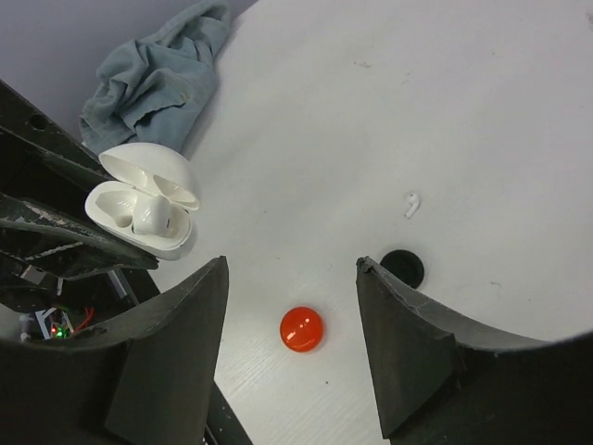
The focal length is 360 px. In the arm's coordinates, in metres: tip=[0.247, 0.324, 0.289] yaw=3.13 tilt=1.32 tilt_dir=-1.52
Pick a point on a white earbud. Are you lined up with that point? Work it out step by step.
White earbud: at (151, 217)
Spot straight below the gripper: (353, 340)
Gap right in the image ≈ -0.052 m
Gap up in the image ≈ 0.015 m
Image right, in the arm's axes = (cos(yaw), sin(yaw)) = (cos(3.13), sin(3.13)) = (-1.000, 0.012)
Image up, in the arm's axes = (-sin(yaw), cos(yaw)) = (-0.012, -1.000)
Move = gap right × image right + gap up × image up = -0.052 × (-1.000, 0.012) + 0.015 × (-0.012, -1.000) = (0.052, -0.016) m
Goal = tip + move = (0.247, 0.324) + (0.052, -0.016) = (0.299, 0.308) m
Length of the move = √(0.052² + (-0.016)²) = 0.054 m
Lined up (within 0.02 m)? 0.054 ≥ 0.02, so no
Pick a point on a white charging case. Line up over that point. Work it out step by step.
White charging case: at (149, 171)
Spot straight below the gripper: (353, 340)
Gap right in the image ≈ -0.048 m
Gap up in the image ≈ 0.030 m
Image right, in the arm's axes = (cos(yaw), sin(yaw)) = (cos(3.13), sin(3.13)) = (-1.000, 0.012)
Image up, in the arm's axes = (-sin(yaw), cos(yaw)) = (-0.012, -1.000)
Move = gap right × image right + gap up × image up = -0.048 × (-1.000, 0.012) + 0.030 × (-0.012, -1.000) = (0.048, -0.031) m
Goal = tip + move = (0.247, 0.324) + (0.048, -0.031) = (0.295, 0.293) m
Length of the move = √(0.048² + (-0.031)²) = 0.057 m
Already lined up (within 0.02 m)? 0.057 ≥ 0.02, so no
